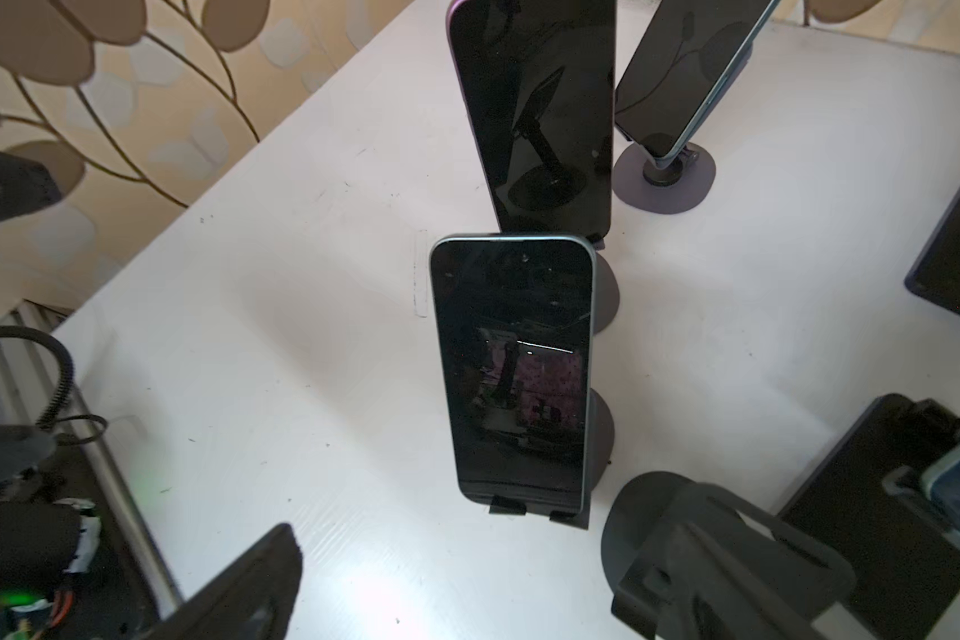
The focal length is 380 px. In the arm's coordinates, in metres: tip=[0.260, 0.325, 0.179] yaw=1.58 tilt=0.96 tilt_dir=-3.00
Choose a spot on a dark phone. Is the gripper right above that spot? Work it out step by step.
Dark phone: pixel (534, 50)
Where the gripper would land: (530, 540)
Error right in the image ~ 0.026 m
Error up in the image ~ 0.178 m
Image right, in the arm's axes = (cos(yaw), sin(yaw)) = (cos(1.58), sin(1.58)) = (-0.009, 1.000)
Image up, in the arm's axes = (-sin(yaw), cos(yaw)) = (-1.000, -0.009)
Move = error right * image right + error up * image up = 0.026 * (-0.009, 1.000) + 0.178 * (-1.000, -0.009) = (-0.178, 0.024) m
Target = tip + move = (0.260, 0.325) + (-0.178, 0.024) = (0.082, 0.349) m
Distance to move = sqrt((-0.178)**2 + 0.024**2) = 0.180 m
Lined up (within 0.02 m)? 0.180 >= 0.02, so no
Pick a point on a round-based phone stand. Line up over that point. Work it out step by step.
Round-based phone stand: pixel (661, 191)
Where the gripper would land: (530, 540)
Error right in the image ~ 0.129 m
Error up in the image ~ 0.252 m
Image right, in the arm's axes = (cos(yaw), sin(yaw)) = (cos(1.58), sin(1.58)) = (-0.009, 1.000)
Image up, in the arm's axes = (-sin(yaw), cos(yaw)) = (-1.000, -0.009)
Move = error right * image right + error up * image up = 0.129 * (-0.009, 1.000) + 0.252 * (-1.000, -0.009) = (-0.253, 0.127) m
Target = tip + move = (0.260, 0.325) + (-0.253, 0.127) = (0.007, 0.452) m
Distance to move = sqrt((-0.253)**2 + 0.127**2) = 0.283 m
Lined up already (within 0.02 m)? 0.283 >= 0.02, so no
